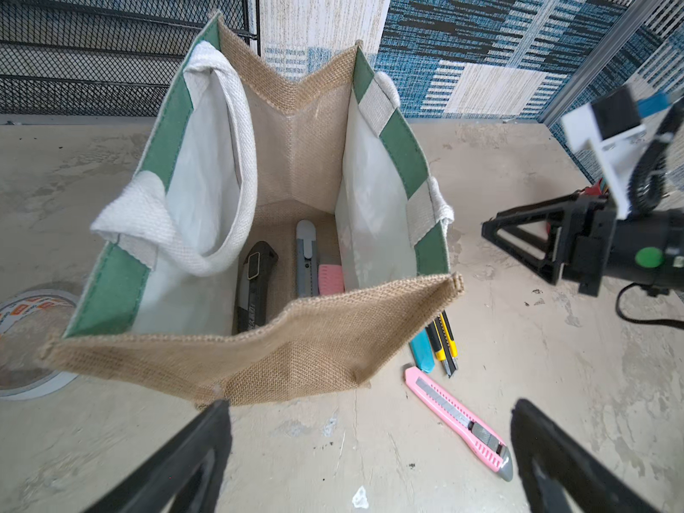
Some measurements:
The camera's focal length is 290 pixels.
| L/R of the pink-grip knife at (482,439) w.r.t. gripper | right |
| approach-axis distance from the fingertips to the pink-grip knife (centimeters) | 15.0 |
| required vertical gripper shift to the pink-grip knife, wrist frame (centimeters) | down: 26.1 |
